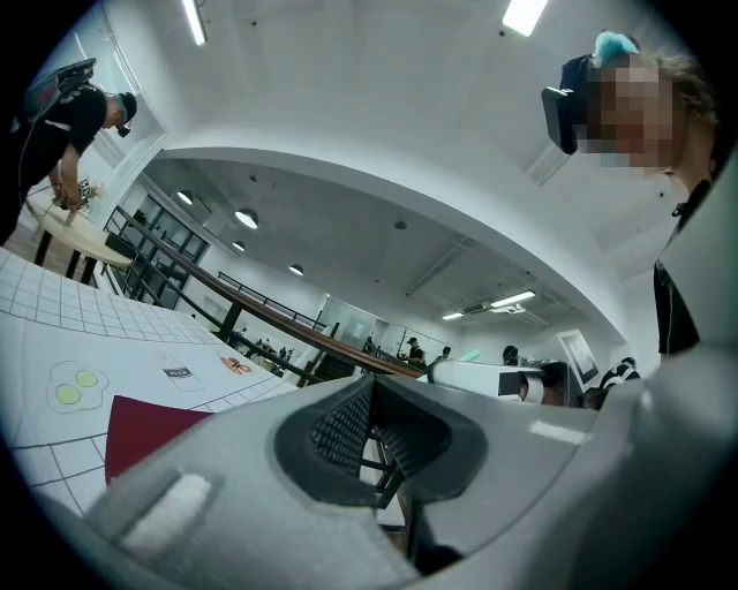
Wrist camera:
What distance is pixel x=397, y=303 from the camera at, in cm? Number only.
535.3
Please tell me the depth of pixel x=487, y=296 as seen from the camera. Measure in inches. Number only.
165.3
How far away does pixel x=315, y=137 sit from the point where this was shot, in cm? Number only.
126.2
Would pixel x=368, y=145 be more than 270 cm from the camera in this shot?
no
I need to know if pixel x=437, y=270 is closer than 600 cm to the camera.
yes
